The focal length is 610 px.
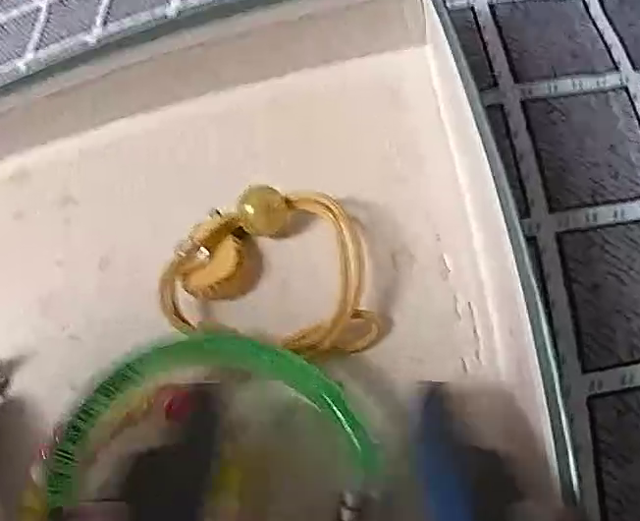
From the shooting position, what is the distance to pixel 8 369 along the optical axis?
0.17 m

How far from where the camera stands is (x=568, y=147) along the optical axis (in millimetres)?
155

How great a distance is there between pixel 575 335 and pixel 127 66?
15.2cm

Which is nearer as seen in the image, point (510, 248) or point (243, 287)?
point (510, 248)

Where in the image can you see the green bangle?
[223,356]

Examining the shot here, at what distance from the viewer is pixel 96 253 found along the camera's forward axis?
0.574ft

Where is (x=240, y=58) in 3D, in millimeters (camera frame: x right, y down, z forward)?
(-25, -62, 179)

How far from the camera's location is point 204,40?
6.80 inches

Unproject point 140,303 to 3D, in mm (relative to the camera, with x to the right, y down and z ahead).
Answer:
(-50, 12, 163)

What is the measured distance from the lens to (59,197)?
190 mm

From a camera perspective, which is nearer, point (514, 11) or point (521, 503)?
point (521, 503)

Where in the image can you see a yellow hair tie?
(272, 258)

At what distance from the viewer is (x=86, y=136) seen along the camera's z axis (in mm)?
200

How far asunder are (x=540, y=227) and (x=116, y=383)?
11.3cm

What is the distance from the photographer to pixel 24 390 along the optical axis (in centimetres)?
16.0

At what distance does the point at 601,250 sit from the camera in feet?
0.46

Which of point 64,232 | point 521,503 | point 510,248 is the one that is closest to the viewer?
point 521,503

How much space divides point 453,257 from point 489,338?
0.02 metres
